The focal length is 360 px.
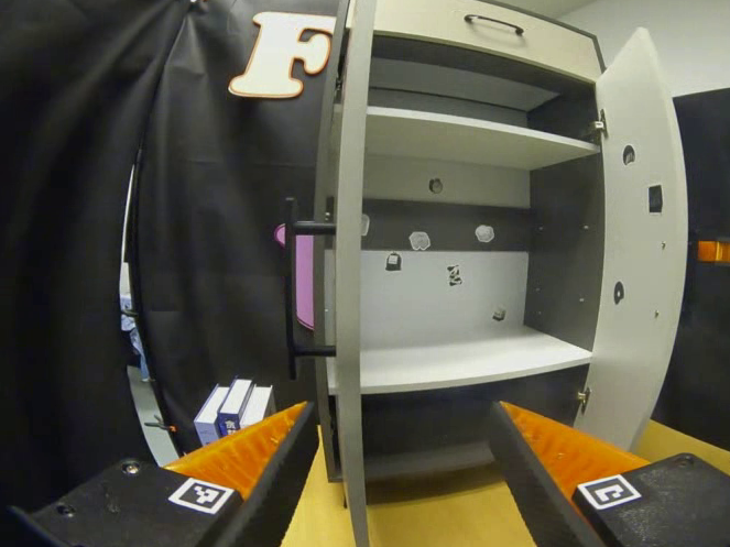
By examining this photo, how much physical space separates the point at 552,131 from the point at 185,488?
83.9 cm

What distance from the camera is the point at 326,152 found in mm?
413

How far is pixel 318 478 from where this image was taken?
638 mm

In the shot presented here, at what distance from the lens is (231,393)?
0.566 m

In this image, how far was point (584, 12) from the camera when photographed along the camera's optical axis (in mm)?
1327

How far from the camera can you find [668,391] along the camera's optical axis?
2.413 ft

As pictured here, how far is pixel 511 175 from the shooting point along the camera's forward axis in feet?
2.454

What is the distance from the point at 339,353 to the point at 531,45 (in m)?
0.630

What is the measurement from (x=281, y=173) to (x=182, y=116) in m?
0.297

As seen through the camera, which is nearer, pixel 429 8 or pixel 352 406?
pixel 352 406

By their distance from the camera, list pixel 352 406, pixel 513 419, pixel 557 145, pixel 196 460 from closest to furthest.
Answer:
pixel 196 460, pixel 513 419, pixel 352 406, pixel 557 145

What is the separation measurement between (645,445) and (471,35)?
105.5cm

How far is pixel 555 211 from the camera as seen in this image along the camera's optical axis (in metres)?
0.661

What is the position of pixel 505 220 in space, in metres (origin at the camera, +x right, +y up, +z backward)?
(0.324, 0.137, -0.755)

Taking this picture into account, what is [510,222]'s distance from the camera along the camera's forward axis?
0.757 m

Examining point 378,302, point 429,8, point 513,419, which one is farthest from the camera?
point 378,302

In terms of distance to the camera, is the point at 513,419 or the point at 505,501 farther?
the point at 505,501

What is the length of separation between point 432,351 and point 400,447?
0.214 meters

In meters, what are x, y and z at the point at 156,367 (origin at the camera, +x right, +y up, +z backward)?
(-0.488, -0.250, -0.692)

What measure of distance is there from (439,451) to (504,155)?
65.9cm

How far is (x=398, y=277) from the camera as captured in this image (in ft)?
2.401

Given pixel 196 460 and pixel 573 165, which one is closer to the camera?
pixel 196 460

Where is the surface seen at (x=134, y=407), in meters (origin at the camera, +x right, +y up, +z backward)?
(-0.528, -0.348, -0.618)
